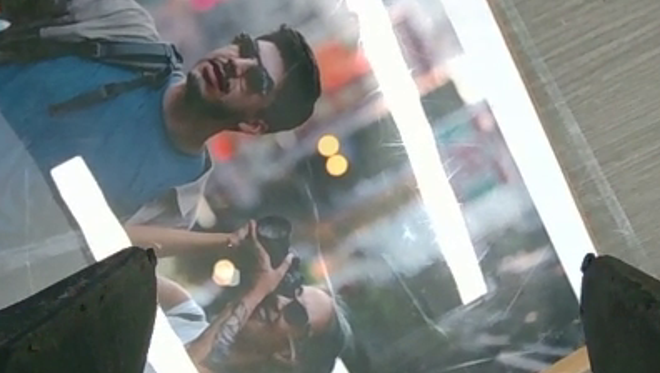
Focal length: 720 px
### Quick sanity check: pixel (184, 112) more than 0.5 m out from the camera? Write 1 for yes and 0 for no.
0

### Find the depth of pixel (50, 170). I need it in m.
0.277 m

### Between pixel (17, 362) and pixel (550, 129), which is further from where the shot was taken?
pixel (550, 129)

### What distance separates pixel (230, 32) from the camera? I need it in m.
0.271 m

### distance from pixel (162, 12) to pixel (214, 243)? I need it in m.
0.092 m

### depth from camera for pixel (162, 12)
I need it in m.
0.266 m

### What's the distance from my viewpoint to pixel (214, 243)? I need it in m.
0.292 m

